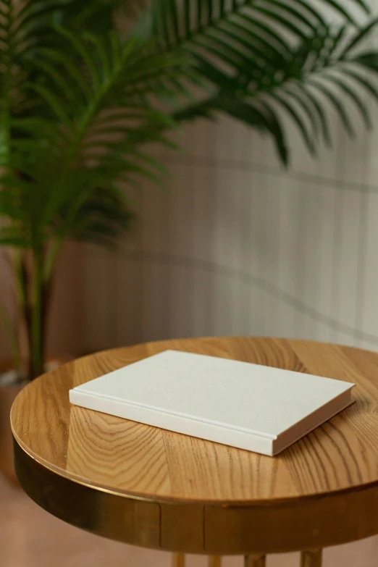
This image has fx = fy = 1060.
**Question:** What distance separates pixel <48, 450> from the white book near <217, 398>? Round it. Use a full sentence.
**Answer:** In the real scene, pixel <48, 450> and the white book near <217, 398> are separated by 0.18m, point to point.

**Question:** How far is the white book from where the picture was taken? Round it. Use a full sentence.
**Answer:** Looking through the camera, the white book is about 1.04m away.

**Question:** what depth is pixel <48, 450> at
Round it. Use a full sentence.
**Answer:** In camera coordinates, pixel <48, 450> has a depth of 0.97m.

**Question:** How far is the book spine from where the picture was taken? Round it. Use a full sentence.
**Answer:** Measured from the camera, the book spine is 1.00m away.

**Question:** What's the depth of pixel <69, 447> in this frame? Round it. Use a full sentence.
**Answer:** The camera sees pixel <69, 447> at a depth of 0.97m.

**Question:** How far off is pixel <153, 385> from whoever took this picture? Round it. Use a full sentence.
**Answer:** The camera depth at pixel <153, 385> is 1.09m.

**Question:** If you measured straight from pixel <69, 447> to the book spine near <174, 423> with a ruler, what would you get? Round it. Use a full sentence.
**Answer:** Pixel <69, 447> and the book spine near <174, 423> are 0.10m apart.

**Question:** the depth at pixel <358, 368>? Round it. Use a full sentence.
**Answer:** Seen from the camera, pixel <358, 368> lies at a depth of 1.20m.

